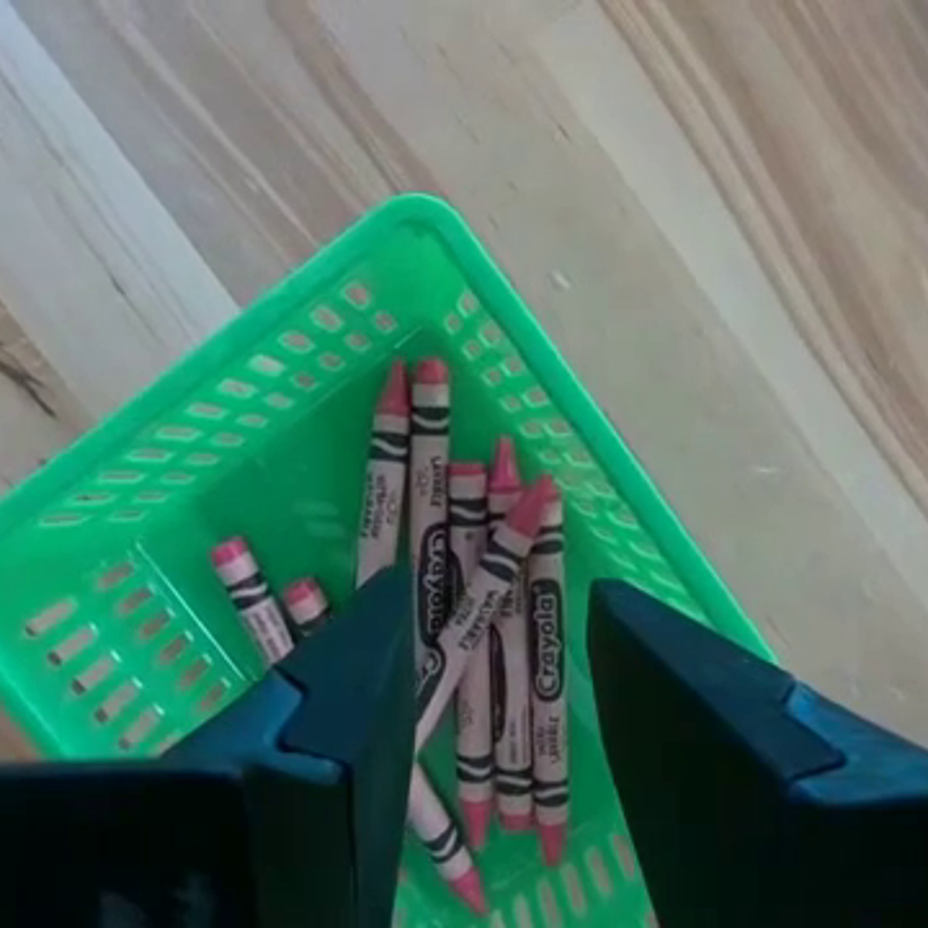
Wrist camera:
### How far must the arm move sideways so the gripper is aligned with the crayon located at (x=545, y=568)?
Right: 0.012 m.

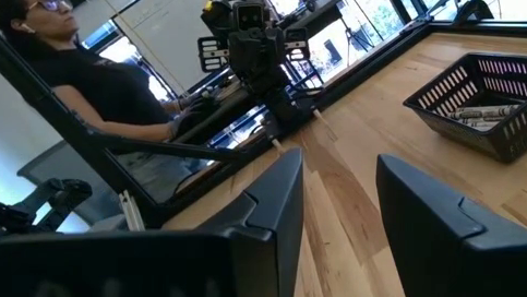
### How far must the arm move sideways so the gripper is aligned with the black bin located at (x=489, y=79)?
Right: 0.199 m.

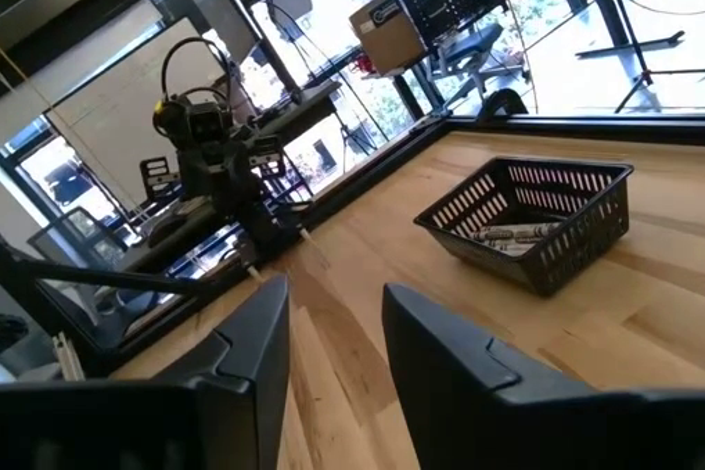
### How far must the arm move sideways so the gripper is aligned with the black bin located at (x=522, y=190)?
Right: 0.197 m.

